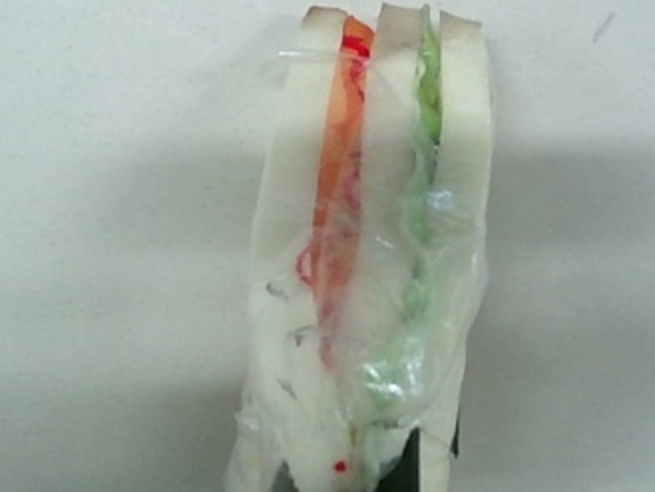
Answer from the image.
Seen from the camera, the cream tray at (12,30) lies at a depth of 0.212m.
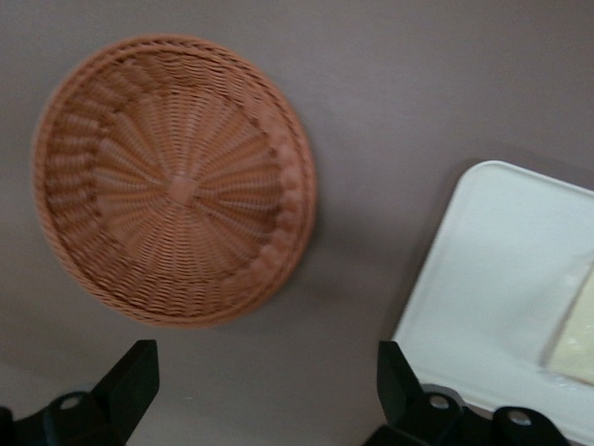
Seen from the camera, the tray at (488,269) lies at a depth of 0.402m.
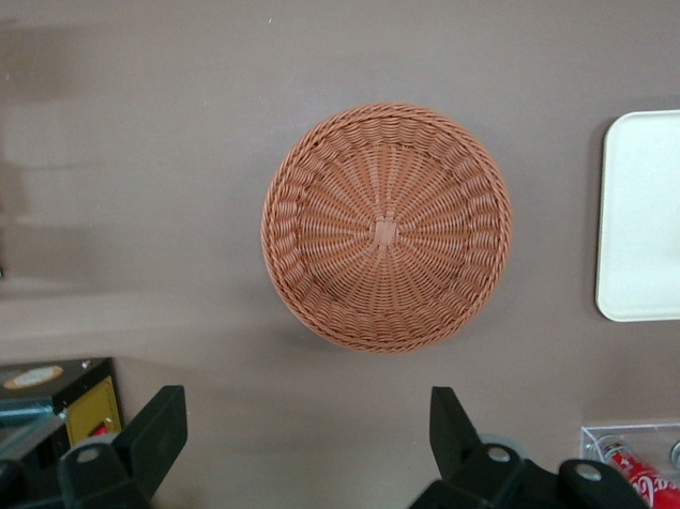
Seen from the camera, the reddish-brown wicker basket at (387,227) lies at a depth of 0.528m.
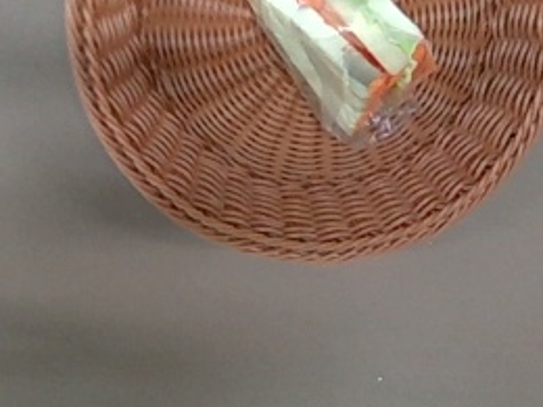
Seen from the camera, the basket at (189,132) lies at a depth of 0.523m.
